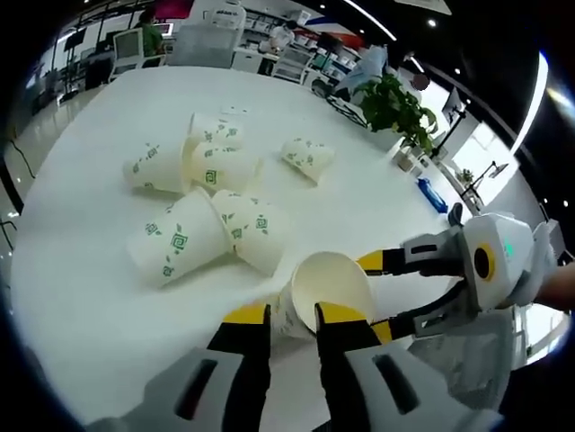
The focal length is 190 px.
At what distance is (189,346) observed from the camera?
0.399 feet

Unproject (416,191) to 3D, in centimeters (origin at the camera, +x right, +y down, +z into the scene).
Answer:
(46.5, -9.1, 59.3)

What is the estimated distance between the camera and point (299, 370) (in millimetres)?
144

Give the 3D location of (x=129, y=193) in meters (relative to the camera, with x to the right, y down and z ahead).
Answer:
(-0.212, -0.029, 0.180)

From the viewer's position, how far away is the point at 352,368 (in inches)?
1.80

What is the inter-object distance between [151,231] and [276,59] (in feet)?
9.923

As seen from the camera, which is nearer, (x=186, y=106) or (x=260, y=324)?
(x=260, y=324)

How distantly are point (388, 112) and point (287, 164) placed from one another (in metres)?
0.528

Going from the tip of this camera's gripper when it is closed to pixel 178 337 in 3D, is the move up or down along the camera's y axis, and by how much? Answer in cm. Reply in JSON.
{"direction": "down", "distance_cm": 5.9}

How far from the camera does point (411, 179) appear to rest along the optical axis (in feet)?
2.144

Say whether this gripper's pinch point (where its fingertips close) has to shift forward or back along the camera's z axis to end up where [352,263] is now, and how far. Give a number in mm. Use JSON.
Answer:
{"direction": "forward", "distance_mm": 23}

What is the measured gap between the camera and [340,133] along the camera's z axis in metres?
0.591

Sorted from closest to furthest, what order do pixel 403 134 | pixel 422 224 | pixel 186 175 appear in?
1. pixel 186 175
2. pixel 422 224
3. pixel 403 134

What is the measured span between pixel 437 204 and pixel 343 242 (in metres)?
0.590

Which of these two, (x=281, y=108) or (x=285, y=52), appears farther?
(x=285, y=52)

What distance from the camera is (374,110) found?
24.45 inches

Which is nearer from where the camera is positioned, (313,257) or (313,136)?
(313,257)

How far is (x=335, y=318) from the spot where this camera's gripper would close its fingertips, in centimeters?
4.5

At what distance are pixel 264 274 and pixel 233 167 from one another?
0.124 meters

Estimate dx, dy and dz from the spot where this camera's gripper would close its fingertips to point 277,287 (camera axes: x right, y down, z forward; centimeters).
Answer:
(-1.3, 2.7, 7.1)

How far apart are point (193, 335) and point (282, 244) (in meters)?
0.121

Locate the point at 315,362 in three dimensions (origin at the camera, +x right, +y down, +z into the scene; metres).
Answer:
(0.025, 0.153, 0.154)

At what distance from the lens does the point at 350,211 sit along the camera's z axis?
333mm

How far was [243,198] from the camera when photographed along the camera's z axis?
18.0 centimetres

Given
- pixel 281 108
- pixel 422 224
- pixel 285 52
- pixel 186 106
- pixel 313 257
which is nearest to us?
pixel 313 257

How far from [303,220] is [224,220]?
0.440 ft

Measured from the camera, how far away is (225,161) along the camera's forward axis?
20.4 centimetres
